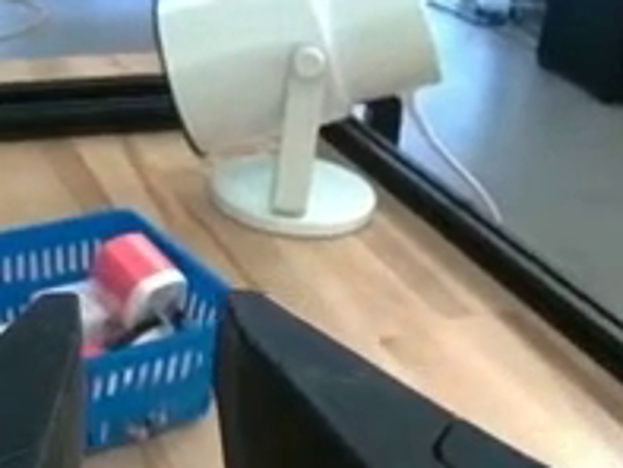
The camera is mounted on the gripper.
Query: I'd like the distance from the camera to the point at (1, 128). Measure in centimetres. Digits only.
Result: 70.5
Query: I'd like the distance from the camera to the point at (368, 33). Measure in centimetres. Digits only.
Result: 60.3
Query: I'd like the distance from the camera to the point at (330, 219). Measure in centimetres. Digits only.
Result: 63.9
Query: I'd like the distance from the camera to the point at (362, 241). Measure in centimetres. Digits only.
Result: 63.8
